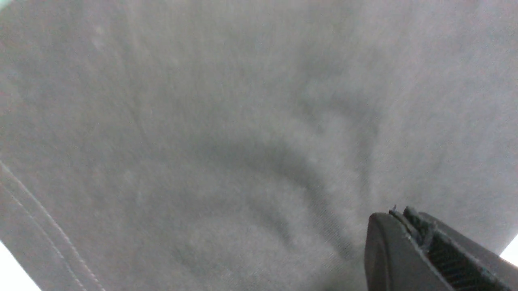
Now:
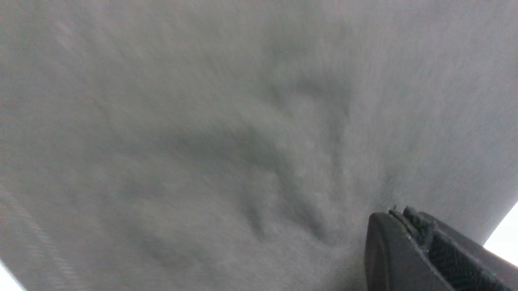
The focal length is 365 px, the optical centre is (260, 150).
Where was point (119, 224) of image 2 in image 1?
[147, 230]
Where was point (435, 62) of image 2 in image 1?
[459, 91]
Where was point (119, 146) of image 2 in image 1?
[151, 152]
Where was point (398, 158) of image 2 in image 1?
[423, 178]
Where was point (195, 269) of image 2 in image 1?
[222, 277]
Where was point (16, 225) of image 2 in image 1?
[38, 226]
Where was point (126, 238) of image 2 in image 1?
[153, 244]
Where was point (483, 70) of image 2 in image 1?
[502, 101]
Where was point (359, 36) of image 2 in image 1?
[390, 61]
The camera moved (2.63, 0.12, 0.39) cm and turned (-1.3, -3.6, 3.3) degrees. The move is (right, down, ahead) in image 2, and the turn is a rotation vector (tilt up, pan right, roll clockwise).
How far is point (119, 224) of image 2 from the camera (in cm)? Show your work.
In image 1: (147, 230)
Lens distortion: small
Corrected for the turn = (147, 230) rotated by (1.3, 3.6, -3.3) degrees = (177, 226)
Parallax in x = 177 - 119 = 58 px
Pixels from centre = 177 - 260 = -83 px
Depth = (focal length * move right - pixels from centre * move ahead) / parallax = (365 * 2.63 - (-83) * 0.39) / 58 = (959.95 - (-32.37)) / 58 = 992.32 / 58 = 17.1 cm
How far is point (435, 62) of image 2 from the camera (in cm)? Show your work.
In image 1: (459, 91)
Lens distortion: small
Corrected for the turn = (459, 91) rotated by (1.3, 3.6, -3.3) degrees = (487, 68)
Parallax in x = 487 - 435 = 52 px
Pixels from centre = 487 - 260 = 227 px
Depth = (focal length * move right - pixels from centre * move ahead) / parallax = (365 * 2.63 - 227 * 0.39) / 52 = (959.95 - 88.53) / 52 = 871.42 / 52 = 16.8 cm
